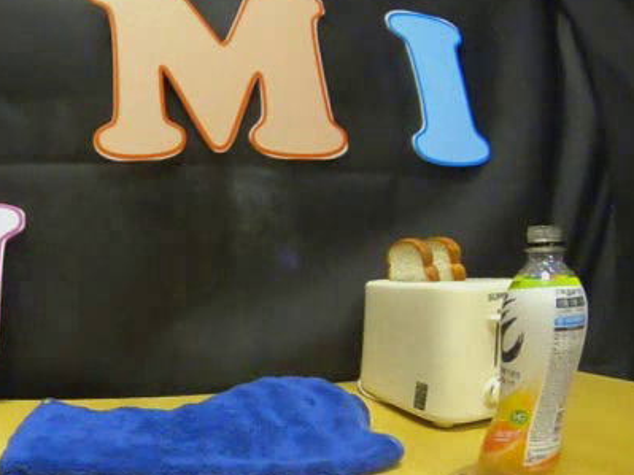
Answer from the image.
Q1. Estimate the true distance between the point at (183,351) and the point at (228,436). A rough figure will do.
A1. about 27 centimetres

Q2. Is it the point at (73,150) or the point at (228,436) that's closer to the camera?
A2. the point at (228,436)

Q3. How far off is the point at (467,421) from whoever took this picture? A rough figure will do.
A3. about 49 centimetres

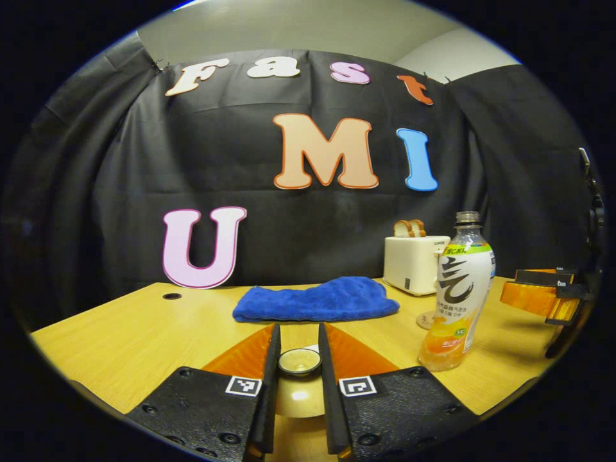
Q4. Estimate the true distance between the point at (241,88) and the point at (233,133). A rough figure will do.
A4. about 28 centimetres

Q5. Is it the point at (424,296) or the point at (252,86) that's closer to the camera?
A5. the point at (424,296)

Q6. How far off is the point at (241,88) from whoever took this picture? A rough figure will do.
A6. about 62 centimetres

